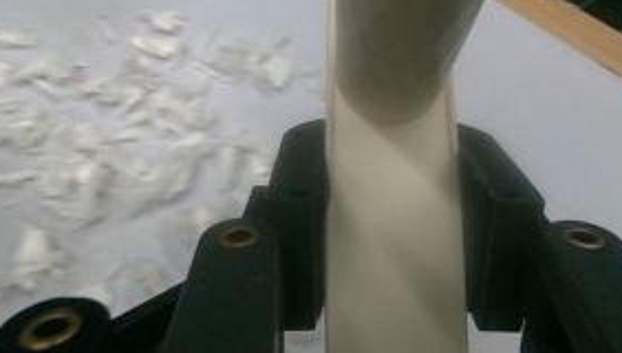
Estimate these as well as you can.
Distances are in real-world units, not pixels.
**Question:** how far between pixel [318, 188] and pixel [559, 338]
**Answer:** around 4.3 cm

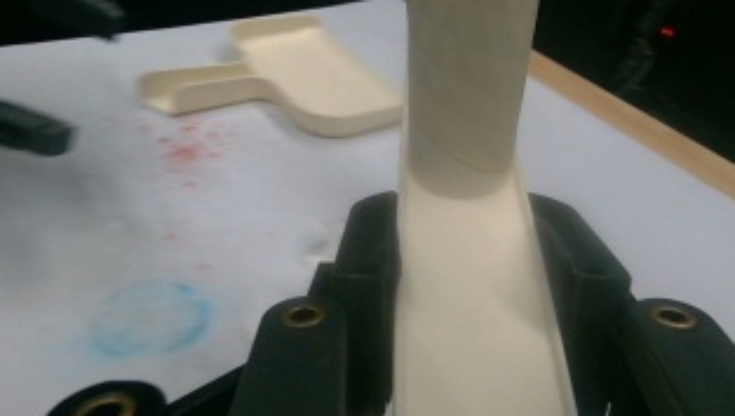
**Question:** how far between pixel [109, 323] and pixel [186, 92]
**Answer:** around 17.9 cm

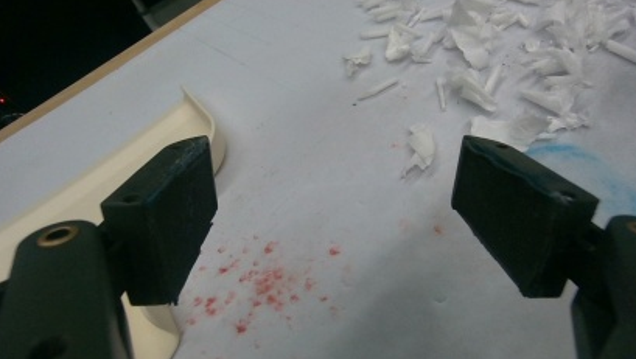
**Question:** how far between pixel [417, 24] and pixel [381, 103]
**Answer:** around 8.3 cm

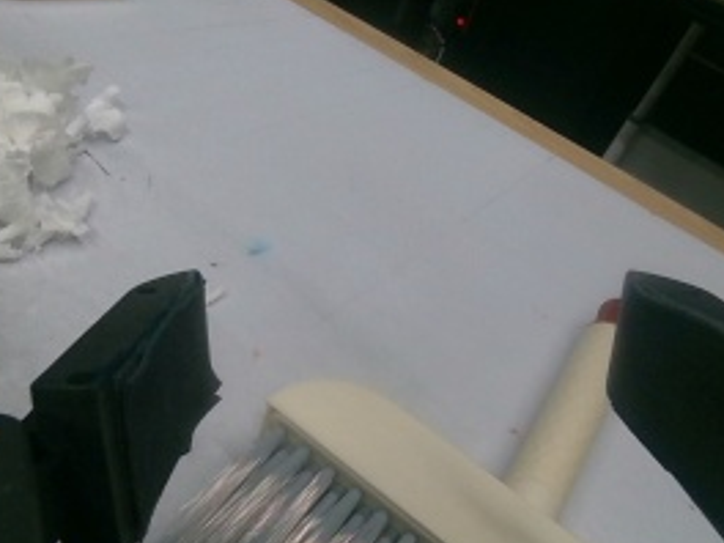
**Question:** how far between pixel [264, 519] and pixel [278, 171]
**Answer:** around 19.1 cm

